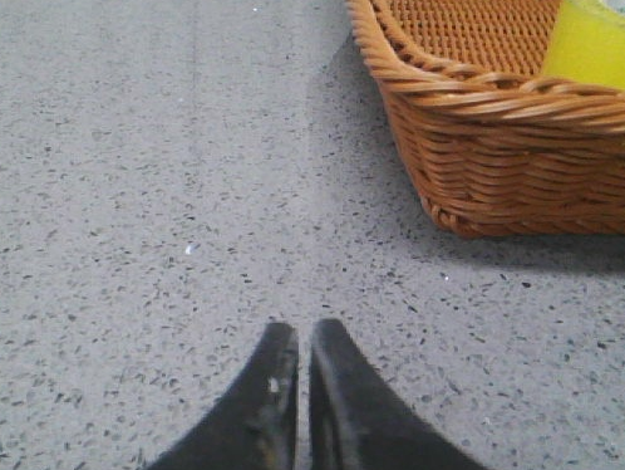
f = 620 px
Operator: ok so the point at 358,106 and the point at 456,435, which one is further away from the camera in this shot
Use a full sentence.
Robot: Of the point at 358,106 and the point at 456,435, the one farther from the camera is the point at 358,106.
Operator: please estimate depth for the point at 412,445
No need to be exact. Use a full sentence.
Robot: The distance from the camera to the point at 412,445 is 71 millimetres.
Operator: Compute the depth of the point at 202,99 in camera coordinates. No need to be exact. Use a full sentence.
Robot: The camera sees the point at 202,99 at a depth of 307 millimetres.
